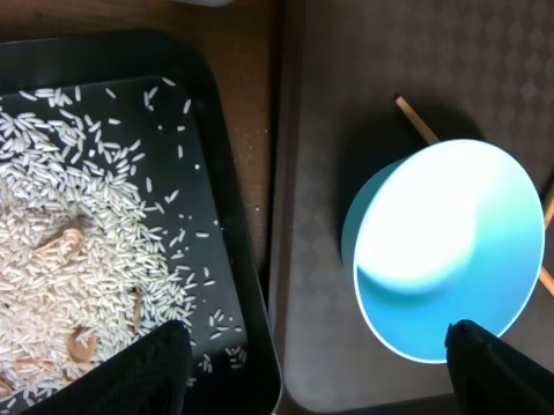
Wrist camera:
From the wrist camera, does the pale-blue bowl at pixel (451,200) show up left or right of the gripper?
A. left
B. right

B. right

Exercise: find the lateral displacement from the fingertips to the brown tray at pixel (495,64).
A. right: 0.116 meters
B. left: 0.116 meters

A. right: 0.116 meters

How far is the black tray at pixel (123,60) from me, looking through this camera?
A. 0.318 meters
B. 0.619 meters
C. 0.163 meters

C. 0.163 meters

you need to point at the brown tray at pixel (495,64) - up or down in your camera picture?
A. up
B. down

A. up

Does the black tray at pixel (123,60) appear on the left or right relative to the tool tip?
A. left
B. right

A. left

